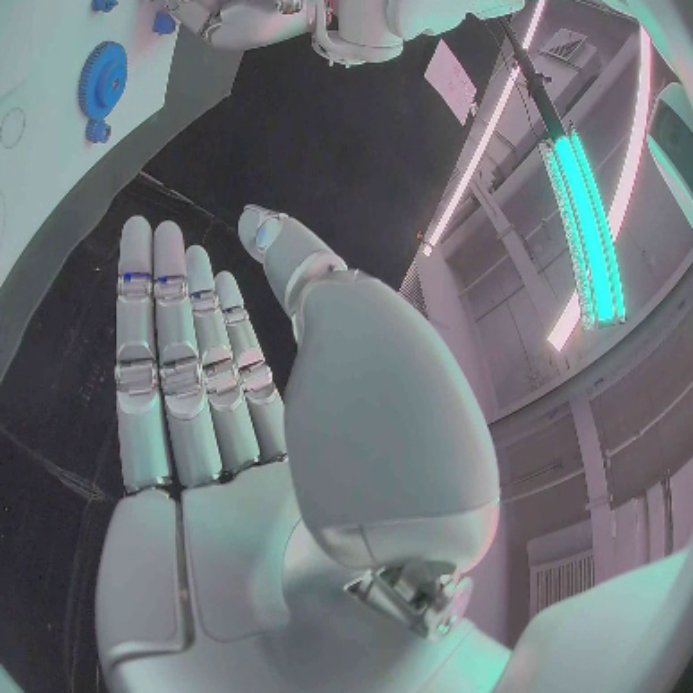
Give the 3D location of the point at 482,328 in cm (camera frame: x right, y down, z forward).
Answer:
(158.0, -13.5, 260.2)

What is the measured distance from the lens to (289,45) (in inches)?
22.96

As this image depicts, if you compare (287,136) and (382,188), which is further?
(382,188)

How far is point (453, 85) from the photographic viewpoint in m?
0.85

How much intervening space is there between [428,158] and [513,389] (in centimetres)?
207.7

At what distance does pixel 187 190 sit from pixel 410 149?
38.18 inches

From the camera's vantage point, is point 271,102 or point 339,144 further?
point 339,144

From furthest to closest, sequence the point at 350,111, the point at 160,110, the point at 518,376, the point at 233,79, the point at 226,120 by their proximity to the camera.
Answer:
1. the point at 518,376
2. the point at 350,111
3. the point at 226,120
4. the point at 233,79
5. the point at 160,110

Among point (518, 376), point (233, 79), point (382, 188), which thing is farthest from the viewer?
point (518, 376)

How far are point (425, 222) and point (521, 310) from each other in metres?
1.96

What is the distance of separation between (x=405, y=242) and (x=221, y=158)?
0.88m

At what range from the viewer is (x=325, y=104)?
75.3cm

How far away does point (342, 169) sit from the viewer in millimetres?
891

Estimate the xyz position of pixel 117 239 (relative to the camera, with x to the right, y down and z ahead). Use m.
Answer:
(-0.745, -0.271, 0.525)

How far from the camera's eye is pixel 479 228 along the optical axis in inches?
102.08

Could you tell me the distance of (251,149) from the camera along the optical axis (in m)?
0.74

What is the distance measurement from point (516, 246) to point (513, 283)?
0.57 meters

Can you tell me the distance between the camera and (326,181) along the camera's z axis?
2.930ft

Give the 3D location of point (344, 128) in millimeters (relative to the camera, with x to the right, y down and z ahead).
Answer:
(16, -700, 818)

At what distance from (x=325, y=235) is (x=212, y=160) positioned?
527 millimetres

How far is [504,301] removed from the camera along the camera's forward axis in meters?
2.47

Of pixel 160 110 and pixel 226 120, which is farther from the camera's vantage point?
pixel 226 120

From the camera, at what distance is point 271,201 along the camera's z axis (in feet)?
2.80
